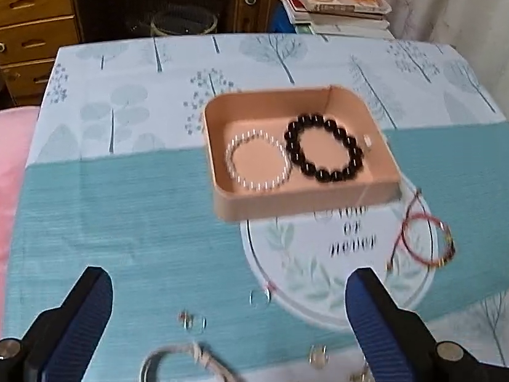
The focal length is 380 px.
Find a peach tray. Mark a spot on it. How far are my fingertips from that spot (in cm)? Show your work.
Where the fingertips would meet: at (223, 274), depth ~ 13.1 cm
Peach tray: at (234, 112), depth ~ 41.2 cm
Ahead = object depth - fingertip depth = 41.2 - 13.1 = 28.1 cm
Right of the fingertips ~ 1.1 cm
Down from the fingertips ~ -10.5 cm
Distance = sqrt(ahead**2 + right**2 + down**2) = sqrt(28.1**2 + 1.1**2 + (-10.5)**2) = 30.0 cm
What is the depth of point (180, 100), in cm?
44.5
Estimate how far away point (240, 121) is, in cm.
42.3
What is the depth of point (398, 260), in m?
0.335
